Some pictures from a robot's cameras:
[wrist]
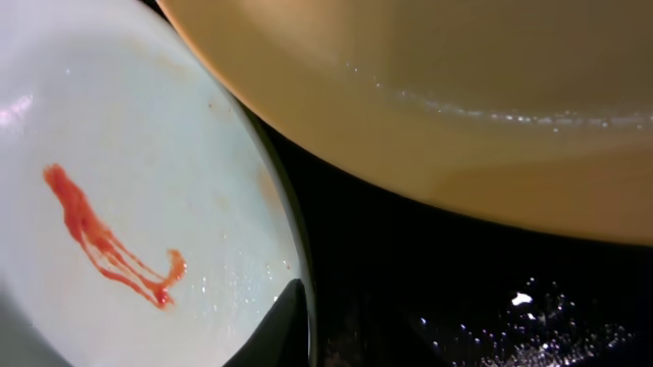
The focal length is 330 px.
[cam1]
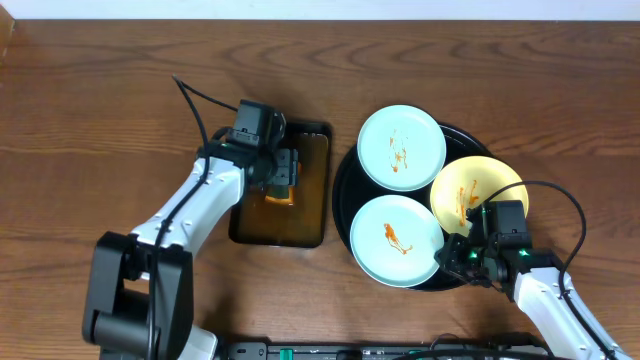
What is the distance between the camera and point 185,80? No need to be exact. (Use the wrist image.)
96 millimetres
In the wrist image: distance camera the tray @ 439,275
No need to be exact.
87 millimetres
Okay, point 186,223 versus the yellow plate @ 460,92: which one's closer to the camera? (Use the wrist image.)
the yellow plate @ 460,92
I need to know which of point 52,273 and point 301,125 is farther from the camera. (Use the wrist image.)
point 52,273
